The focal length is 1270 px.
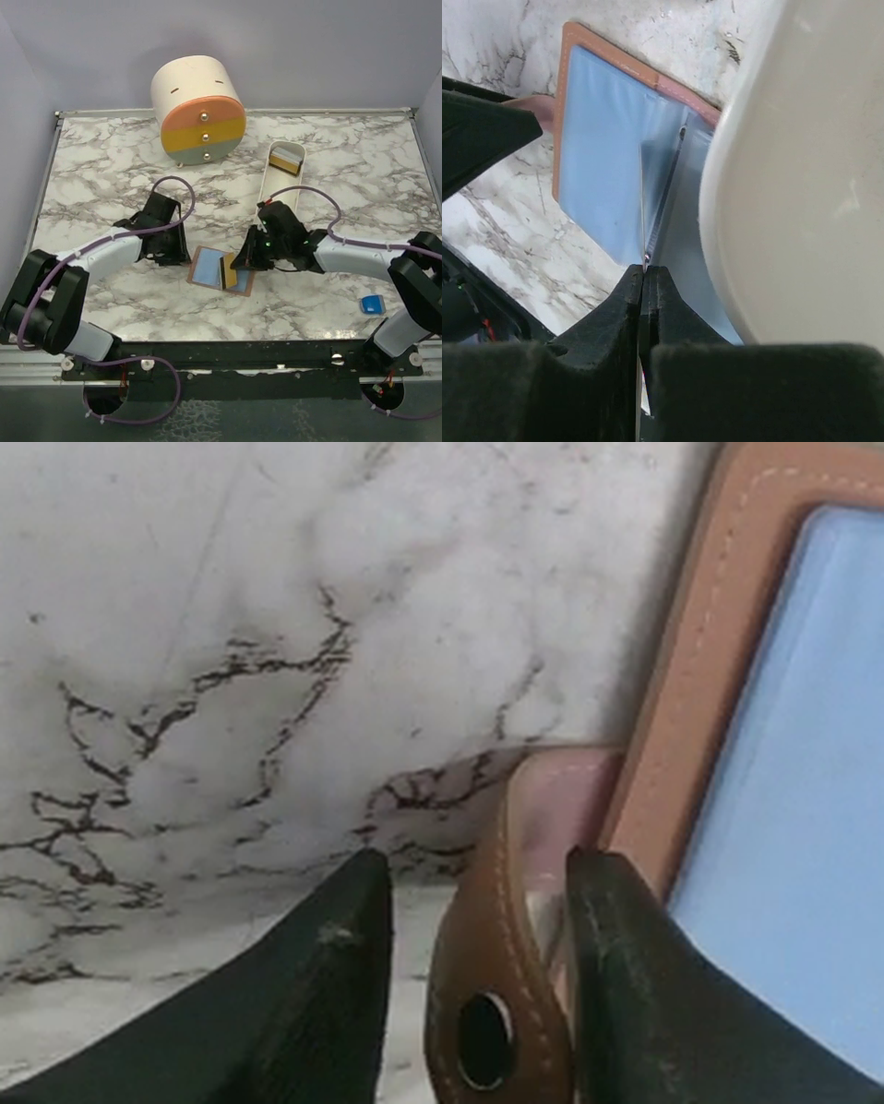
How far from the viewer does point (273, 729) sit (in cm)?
14.2

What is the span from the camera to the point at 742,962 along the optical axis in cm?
17.2

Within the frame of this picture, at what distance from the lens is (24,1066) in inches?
6.16

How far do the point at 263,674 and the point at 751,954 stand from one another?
0.258 feet

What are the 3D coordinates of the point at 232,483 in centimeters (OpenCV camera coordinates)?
(-2.1, -2.9, 12.7)

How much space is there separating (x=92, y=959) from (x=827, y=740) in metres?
0.093

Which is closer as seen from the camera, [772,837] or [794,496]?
[794,496]

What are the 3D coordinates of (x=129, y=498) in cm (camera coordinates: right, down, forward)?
(-3.0, -2.7, 12.5)

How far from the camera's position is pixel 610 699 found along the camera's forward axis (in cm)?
15.3

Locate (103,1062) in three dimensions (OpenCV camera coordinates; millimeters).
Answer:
(-23, 20, 89)

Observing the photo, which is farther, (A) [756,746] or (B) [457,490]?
(A) [756,746]

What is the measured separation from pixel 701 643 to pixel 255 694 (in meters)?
0.052

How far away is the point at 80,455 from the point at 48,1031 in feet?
0.231

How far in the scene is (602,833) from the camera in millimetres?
160

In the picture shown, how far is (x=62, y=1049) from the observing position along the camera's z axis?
0.157 metres

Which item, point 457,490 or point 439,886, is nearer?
point 457,490

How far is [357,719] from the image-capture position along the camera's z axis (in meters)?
0.144

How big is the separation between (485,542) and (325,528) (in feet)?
0.059

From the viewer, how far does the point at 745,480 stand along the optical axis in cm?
13.7

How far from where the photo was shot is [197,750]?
0.141 meters
